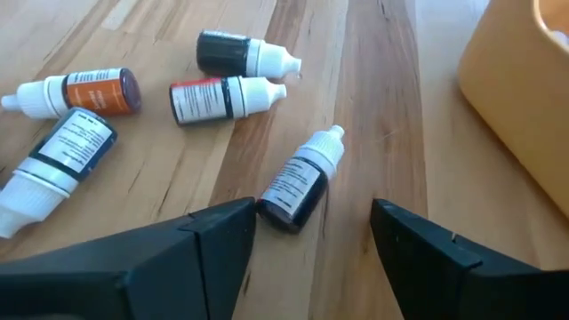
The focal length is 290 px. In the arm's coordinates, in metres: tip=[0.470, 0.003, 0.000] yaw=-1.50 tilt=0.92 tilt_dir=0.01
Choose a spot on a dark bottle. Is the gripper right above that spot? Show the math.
Dark bottle: pixel (287, 203)
Spot straight below the gripper: (317, 209)
Gap right in the image ≈ -0.012 m
Gap up in the image ≈ -0.002 m
Image right, in the arm's axes = (cos(yaw), sin(yaw)) = (cos(-1.50), sin(-1.50)) = (0.071, -0.997)
Image up, in the arm's axes = (-sin(yaw), cos(yaw)) = (0.997, 0.071)
Move = gap right × image right + gap up × image up = -0.012 × (0.071, -0.997) + (-0.002) × (0.997, 0.071) = (-0.003, 0.012) m
Target = tip + move = (0.470, 0.003) + (-0.003, 0.012) = (0.467, 0.015) m
Length of the move = √((-0.003)² + 0.012²) = 0.012 m
Lined up (within 0.02 m)? 0.012 < 0.02, so yes
